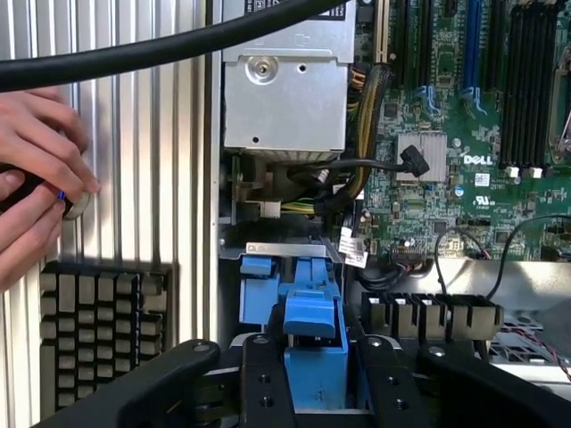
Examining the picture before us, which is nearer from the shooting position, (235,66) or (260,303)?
(235,66)

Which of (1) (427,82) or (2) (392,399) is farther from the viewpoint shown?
(1) (427,82)

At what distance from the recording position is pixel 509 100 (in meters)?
0.313

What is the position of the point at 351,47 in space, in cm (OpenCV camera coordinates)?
(3.3, -8.5, 17.3)

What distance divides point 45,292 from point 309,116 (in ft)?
1.050

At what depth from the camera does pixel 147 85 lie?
34.5 centimetres

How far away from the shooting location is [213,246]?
18.5 cm

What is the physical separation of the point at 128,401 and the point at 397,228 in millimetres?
292

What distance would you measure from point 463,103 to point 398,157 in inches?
3.15

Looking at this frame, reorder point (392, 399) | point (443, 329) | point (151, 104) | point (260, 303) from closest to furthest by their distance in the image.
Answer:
point (392, 399) → point (260, 303) → point (443, 329) → point (151, 104)

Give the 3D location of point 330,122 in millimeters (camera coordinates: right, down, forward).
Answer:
(23, -48, 178)

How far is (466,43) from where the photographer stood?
313 millimetres

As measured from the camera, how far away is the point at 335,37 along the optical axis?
6.81 inches

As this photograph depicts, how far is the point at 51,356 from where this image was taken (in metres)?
0.340

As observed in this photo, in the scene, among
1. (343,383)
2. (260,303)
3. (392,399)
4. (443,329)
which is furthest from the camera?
(443,329)

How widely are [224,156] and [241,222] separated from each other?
51mm

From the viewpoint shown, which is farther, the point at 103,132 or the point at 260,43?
the point at 103,132

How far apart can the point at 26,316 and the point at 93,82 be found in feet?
0.845

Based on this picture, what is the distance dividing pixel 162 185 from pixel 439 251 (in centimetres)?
27.9

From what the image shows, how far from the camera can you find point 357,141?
0.248m

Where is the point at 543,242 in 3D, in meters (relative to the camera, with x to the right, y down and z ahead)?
(0.245, 0.023, 0.329)

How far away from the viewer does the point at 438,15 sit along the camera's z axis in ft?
1.022

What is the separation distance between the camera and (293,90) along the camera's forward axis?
0.177m
